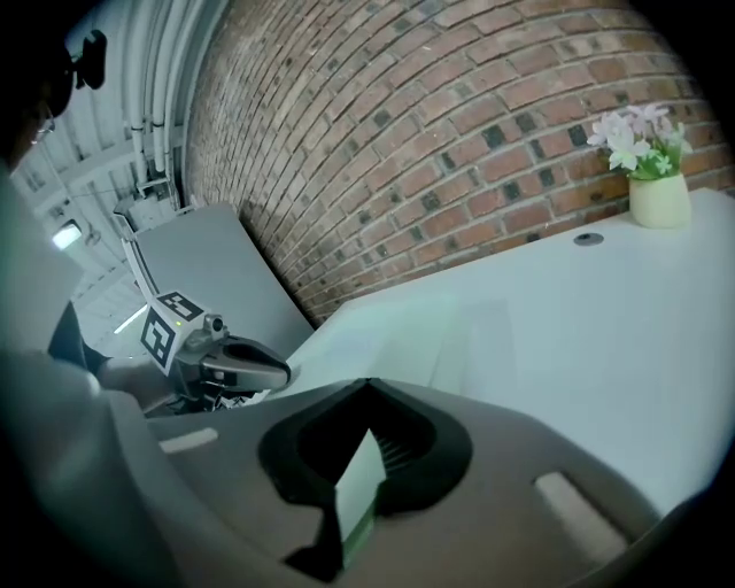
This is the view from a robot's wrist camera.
Give the depth of the surface at (219, 180) relative to the camera.
A) 26 centimeters
B) 77 centimeters
C) 37 centimeters
D) 53 centimeters
B
Which one's further back, the surface at (412, 219) or the surface at (377, 276)?
A) the surface at (412, 219)
B) the surface at (377, 276)
B
Calculate the distance from the surface at (219, 180) to the surface at (469, 239).
A) 585 centimeters
B) 1222 centimeters
C) 280 centimeters
D) 134 centimeters
D
Tell me the distance between the camera and the surface at (343, 184).
A) 46 centimeters
B) 91 centimeters
A
The surface at (265, 428) closer than the surface at (306, 353)?
A) No
B) Yes
B
